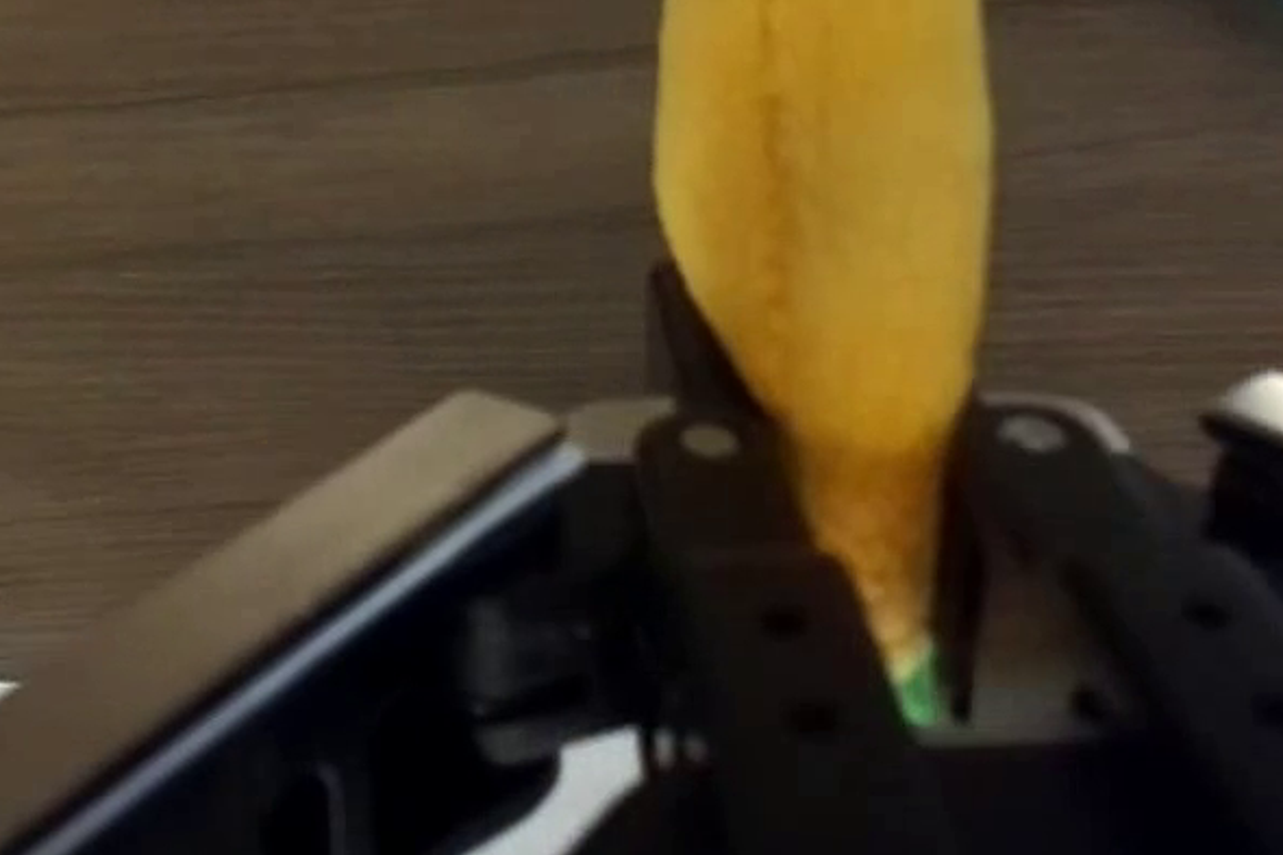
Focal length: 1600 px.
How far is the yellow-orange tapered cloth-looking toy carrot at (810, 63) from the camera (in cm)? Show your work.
Actual span ≈ 2.8 cm
Edges: (659, 60), (985, 67)
Apparent span = √((985 − 659)² + (67 − 60)²) = 326 px
Distance from the camera = focal length × actual span / apparent span = 1600 × 2.8 / 326 = 13.7 cm
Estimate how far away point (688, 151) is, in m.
0.143
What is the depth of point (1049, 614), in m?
0.103
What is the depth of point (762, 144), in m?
0.136
